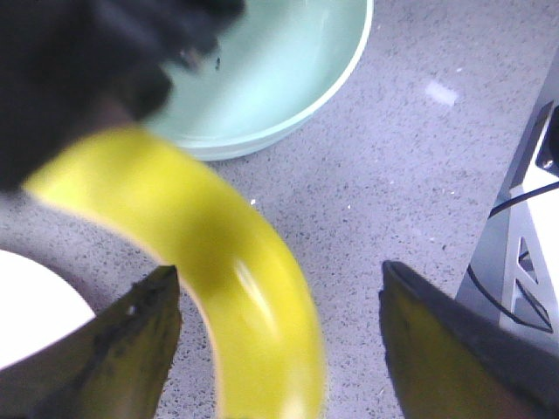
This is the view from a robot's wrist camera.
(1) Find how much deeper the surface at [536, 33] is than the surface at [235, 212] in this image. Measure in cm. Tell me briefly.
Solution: Roughly 23.1 cm.
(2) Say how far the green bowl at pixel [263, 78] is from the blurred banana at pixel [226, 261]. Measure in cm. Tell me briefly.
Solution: Around 20.6 cm, point to point.
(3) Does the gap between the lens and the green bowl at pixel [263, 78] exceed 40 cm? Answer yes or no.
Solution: No.
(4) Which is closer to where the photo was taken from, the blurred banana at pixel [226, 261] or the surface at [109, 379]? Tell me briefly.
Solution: Going with the surface at [109, 379].
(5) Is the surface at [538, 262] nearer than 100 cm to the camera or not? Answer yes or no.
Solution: Yes.
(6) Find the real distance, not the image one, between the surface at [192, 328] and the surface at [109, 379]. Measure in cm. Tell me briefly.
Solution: roughly 22.1 cm
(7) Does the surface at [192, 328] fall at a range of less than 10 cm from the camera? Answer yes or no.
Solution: No.
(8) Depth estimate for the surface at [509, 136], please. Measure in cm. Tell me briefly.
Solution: Somewhere near 34.6 cm.
